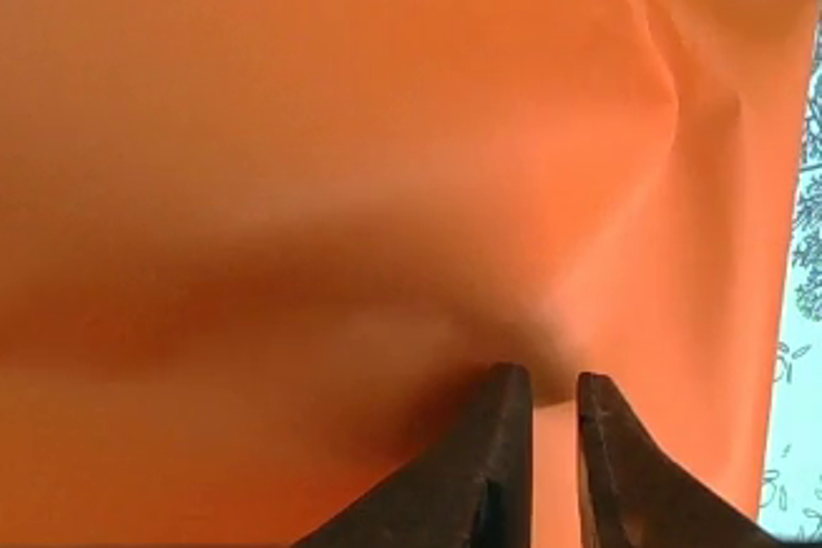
hand lateral shift for the paper at (124, 36) - left by 4.6 centimetres
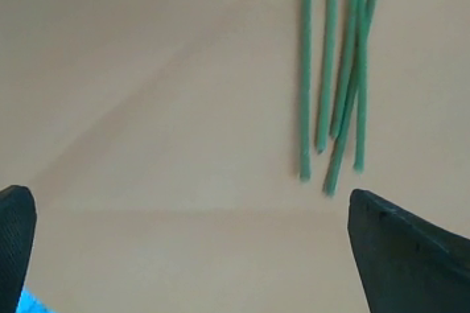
hand lateral shift for the sheet at (98, 13) - left by 4.6 centimetres
